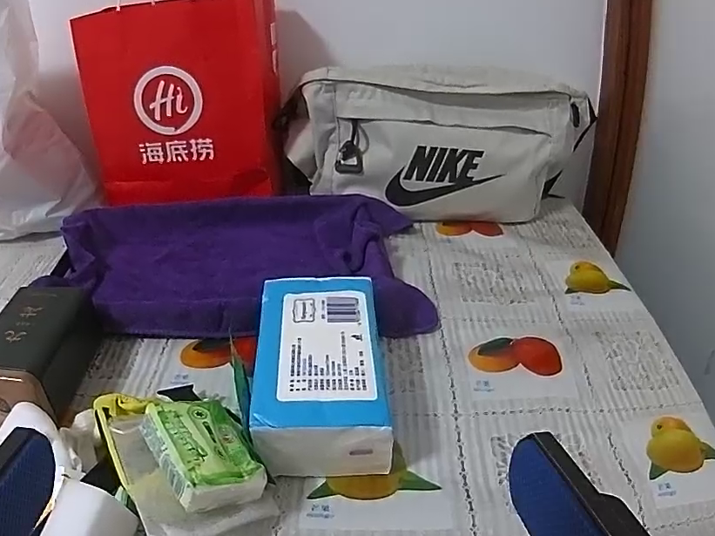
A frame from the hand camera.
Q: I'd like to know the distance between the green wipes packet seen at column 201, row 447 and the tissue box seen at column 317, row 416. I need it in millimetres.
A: around 73 mm
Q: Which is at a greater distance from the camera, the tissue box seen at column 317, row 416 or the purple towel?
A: the purple towel
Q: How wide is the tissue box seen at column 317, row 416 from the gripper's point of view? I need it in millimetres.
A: around 88 mm
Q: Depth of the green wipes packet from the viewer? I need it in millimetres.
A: around 299 mm
